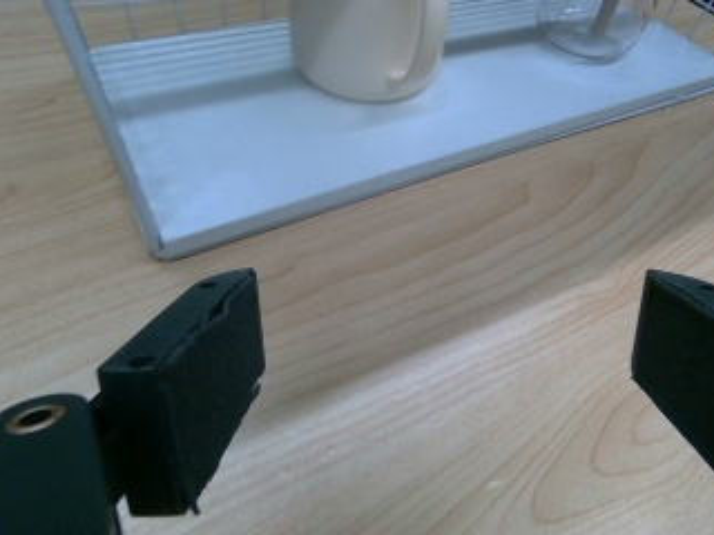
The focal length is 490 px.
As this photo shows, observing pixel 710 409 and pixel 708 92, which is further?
pixel 708 92

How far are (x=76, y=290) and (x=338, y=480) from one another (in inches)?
4.97

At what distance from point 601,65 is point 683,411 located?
0.987 feet

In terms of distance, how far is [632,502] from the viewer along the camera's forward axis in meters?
0.16

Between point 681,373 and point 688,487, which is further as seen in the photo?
point 688,487

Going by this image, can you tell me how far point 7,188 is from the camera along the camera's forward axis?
23.0 cm

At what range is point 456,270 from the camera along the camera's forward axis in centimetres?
21.7

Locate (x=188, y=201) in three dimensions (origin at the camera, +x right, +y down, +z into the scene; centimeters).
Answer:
(-7.1, -2.8, 21.3)

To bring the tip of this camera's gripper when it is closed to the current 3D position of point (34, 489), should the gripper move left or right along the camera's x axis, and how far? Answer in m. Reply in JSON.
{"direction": "left", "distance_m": 0.053}

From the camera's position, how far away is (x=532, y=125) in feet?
0.86

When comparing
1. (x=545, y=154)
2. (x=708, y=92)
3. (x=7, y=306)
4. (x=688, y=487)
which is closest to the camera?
(x=688, y=487)

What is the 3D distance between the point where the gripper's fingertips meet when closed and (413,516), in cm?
8.5

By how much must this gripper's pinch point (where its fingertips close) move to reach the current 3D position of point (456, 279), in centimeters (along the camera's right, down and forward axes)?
(2.5, -0.2, 10.2)

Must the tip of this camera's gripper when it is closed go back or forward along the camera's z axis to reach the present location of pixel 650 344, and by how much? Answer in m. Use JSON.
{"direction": "back", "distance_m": 0.028}

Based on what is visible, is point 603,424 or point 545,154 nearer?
point 603,424

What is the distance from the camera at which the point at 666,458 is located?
0.554ft

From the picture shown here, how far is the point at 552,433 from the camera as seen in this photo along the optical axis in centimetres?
17.3

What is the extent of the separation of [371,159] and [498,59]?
0.13 meters

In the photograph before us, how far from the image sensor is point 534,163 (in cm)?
26.8

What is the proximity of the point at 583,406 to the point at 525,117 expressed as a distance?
0.17 metres

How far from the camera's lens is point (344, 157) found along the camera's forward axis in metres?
0.24

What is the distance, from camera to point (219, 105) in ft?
0.83

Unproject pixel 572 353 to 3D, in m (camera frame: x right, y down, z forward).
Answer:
(0.090, 0.036, 0.194)

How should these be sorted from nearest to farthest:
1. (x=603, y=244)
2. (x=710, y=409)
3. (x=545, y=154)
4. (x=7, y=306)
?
(x=710, y=409) → (x=7, y=306) → (x=603, y=244) → (x=545, y=154)

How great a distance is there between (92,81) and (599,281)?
21.1 centimetres

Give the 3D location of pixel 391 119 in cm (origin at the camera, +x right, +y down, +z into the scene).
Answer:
(1.9, -7.9, 25.6)

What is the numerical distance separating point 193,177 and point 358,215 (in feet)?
0.25
